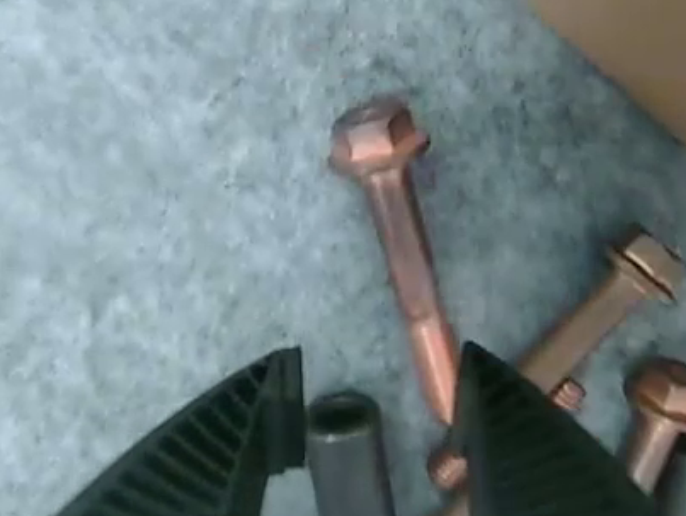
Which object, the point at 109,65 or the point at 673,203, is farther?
the point at 673,203

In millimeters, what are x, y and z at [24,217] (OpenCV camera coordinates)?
(-65, -8, 158)

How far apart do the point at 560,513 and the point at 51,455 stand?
126mm

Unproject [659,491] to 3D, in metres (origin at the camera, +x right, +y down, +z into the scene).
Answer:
(0.076, 0.056, 0.186)

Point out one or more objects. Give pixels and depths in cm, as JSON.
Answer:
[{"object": "copper hex-head bolt", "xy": [399, 242], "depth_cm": 15.8}, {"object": "grey counter", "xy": [62, 89], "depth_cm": 15.1}]

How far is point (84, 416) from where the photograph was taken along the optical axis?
0.173 meters

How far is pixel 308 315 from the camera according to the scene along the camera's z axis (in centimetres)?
17.2

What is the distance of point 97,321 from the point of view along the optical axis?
16.7 cm

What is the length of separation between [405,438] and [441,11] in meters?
0.098

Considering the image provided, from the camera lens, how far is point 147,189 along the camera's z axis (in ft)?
0.521

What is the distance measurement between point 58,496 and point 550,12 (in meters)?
0.150

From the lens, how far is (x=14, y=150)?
15.3cm

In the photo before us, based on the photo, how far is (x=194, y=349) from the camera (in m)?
0.171

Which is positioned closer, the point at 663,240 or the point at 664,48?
the point at 664,48

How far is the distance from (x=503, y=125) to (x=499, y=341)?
50mm

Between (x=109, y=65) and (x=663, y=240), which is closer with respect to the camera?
(x=109, y=65)

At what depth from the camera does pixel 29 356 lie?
168 mm

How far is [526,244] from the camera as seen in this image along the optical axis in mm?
172
